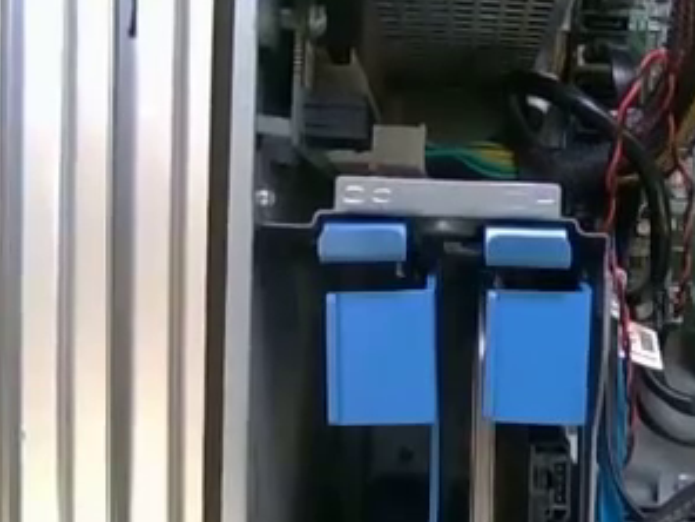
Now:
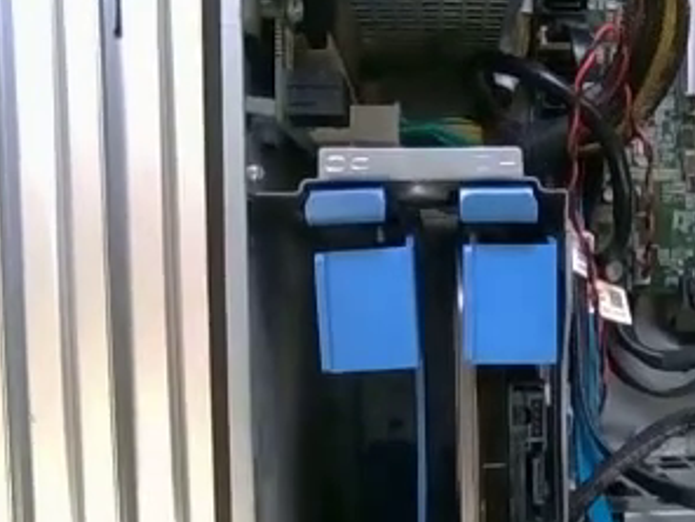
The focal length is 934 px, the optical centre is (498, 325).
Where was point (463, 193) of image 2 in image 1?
[491, 233]
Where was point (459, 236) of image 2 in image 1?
[482, 275]
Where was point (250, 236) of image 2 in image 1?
[255, 272]
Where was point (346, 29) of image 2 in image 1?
[371, 41]
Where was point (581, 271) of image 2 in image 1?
[613, 315]
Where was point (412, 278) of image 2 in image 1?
[431, 322]
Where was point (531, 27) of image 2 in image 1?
[568, 45]
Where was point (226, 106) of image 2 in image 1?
[235, 121]
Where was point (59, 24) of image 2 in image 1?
[71, 23]
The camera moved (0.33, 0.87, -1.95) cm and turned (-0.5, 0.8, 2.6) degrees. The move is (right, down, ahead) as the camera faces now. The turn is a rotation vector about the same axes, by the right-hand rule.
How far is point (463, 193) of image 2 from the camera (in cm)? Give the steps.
Same point in image 1: (491, 233)
Lens distortion: small
Without the rotation = (491, 233) rotated by (0.5, -0.8, -2.6) degrees = (474, 225)
Parallax in y = 225 - 193 = 32 px
Pixels from centre = 225 - 325 = -100 px
Depth = (focal length * move down - pixels from centre * move ahead) / parallax = (934 * 0.87 - (-100) * (-1.95)) / 32 = (812.58 - 195) / 32 = 617.58 / 32 = 19.3 cm
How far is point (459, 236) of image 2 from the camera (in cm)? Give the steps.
Same point in image 1: (482, 275)
Lens distortion: small
Without the rotation = (482, 275) rotated by (0.5, -0.8, -2.6) degrees = (467, 268)
Parallax in y = 268 - 236 = 32 px
Pixels from centre = 268 - 325 = -57 px
Depth = (focal length * move down - pixels from centre * move ahead) / parallax = (934 * 0.87 - (-57) * (-1.95)) / 32 = (812.58 - 111.15) / 32 = 701.43 / 32 = 21.9 cm
